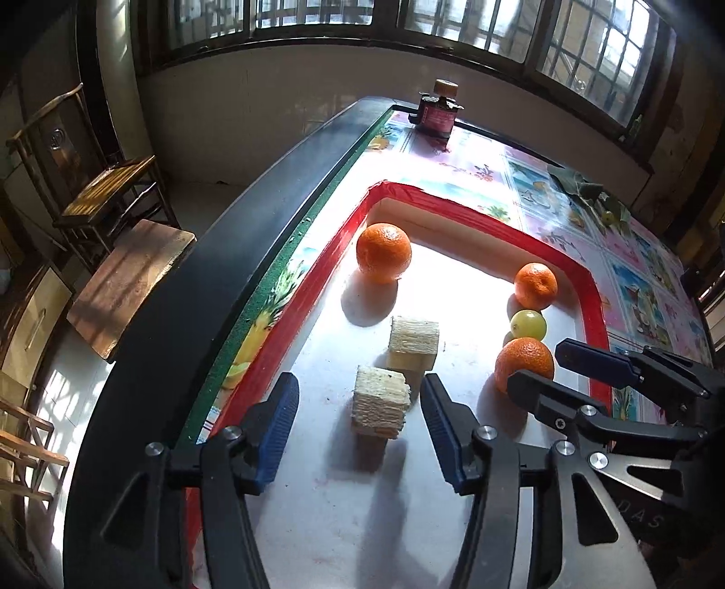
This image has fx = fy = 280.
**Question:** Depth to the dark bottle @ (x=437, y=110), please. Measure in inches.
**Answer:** About 12.5 in.

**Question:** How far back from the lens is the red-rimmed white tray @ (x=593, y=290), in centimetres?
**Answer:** 17.3 cm.

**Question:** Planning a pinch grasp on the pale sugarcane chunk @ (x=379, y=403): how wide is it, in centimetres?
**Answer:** The pale sugarcane chunk @ (x=379, y=403): about 2.4 cm.

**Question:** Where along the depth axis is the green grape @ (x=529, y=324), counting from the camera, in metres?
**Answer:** 0.152 m or so.

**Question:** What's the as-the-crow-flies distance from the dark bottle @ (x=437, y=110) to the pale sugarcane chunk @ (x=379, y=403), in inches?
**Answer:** Estimated: 15.6 in.

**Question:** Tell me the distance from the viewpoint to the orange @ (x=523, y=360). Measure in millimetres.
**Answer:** 125 mm or so.

